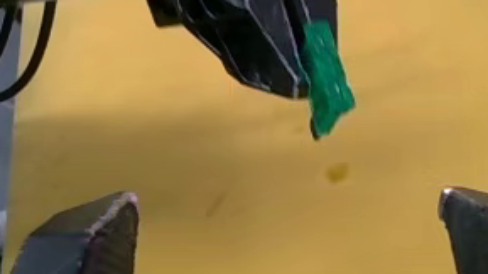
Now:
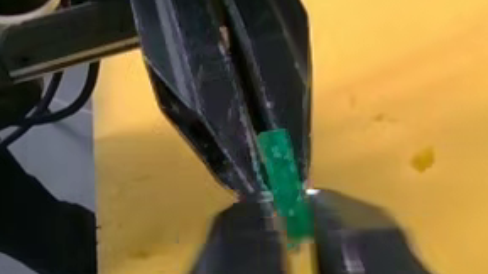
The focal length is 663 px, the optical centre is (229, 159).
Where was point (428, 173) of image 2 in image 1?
[338, 185]
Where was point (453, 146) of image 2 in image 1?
[365, 163]
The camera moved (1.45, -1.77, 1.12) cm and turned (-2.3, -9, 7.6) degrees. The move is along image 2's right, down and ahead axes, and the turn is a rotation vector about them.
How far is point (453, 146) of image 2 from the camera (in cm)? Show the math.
Same point in image 1: (365, 163)
Lens distortion: small
Without the rotation = (365, 163) rotated by (2.3, 9, -7.6) degrees = (476, 110)
Parallax in y = 110 − 146 = -36 px
Pixels from centre = 110 − 159 = -49 px
Depth = (focal length × move down − pixels from centre × move ahead) ÷ parallax = (663 × (-1.77) − (-49) × 1.12) ÷ (-36) = (-1173.51 − (-54.88)) ÷ (-36) = -1118.63 ÷ (-36) = 31.1 cm
